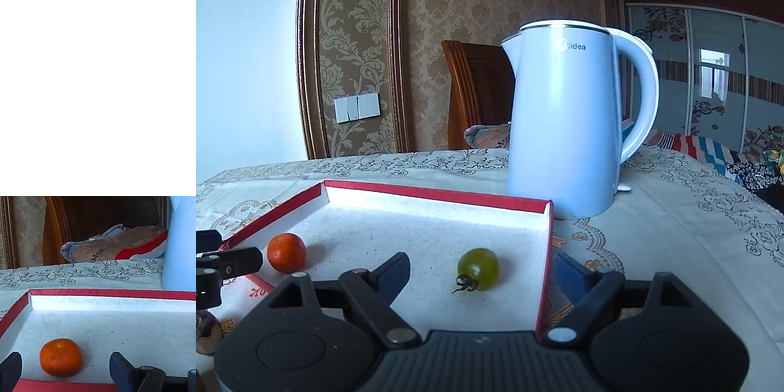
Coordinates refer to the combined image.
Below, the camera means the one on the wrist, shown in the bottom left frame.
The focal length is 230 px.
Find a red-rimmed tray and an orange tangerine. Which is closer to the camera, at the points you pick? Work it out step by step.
Red-rimmed tray: pixel (65, 292), depth ≈ 35.7 cm
Orange tangerine: pixel (61, 357), depth ≈ 21.9 cm
Depths: 21.9 < 35.7
Closer: orange tangerine
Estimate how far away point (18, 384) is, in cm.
19.3
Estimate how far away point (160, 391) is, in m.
0.078
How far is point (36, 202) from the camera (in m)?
1.161
